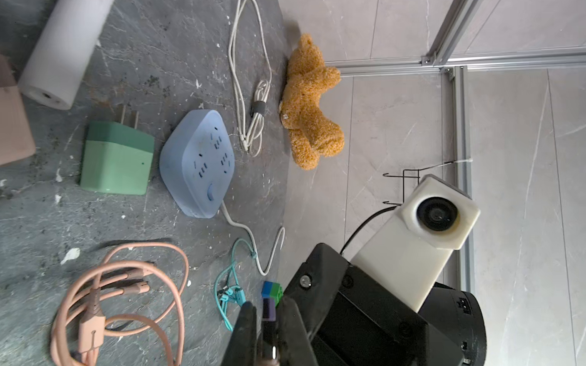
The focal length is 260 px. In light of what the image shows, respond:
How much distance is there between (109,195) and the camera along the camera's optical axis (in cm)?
19.0

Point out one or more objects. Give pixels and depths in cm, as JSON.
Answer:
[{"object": "blue power strip", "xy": [198, 161], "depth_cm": 25.4}, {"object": "green charger", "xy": [116, 159], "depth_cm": 16.5}]

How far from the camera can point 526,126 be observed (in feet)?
2.393

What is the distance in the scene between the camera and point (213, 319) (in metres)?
0.376

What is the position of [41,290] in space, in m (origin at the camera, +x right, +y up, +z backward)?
(-0.156, -0.063, -0.149)

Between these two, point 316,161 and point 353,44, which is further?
point 353,44

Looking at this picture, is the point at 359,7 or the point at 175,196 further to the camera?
the point at 359,7

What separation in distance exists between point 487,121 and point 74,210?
35.73 inches

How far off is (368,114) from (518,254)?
19.49 inches

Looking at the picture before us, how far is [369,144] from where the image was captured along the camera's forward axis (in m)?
0.807

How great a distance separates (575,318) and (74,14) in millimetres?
979

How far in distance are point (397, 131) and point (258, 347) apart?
0.810 m

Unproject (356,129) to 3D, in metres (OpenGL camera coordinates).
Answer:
(0.195, 0.159, -0.824)

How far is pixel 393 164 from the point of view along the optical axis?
2.572 ft

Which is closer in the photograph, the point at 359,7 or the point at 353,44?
the point at 359,7

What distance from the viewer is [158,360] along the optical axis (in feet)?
0.856

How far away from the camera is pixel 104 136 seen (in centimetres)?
16.2

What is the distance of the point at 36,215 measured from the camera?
0.143 meters
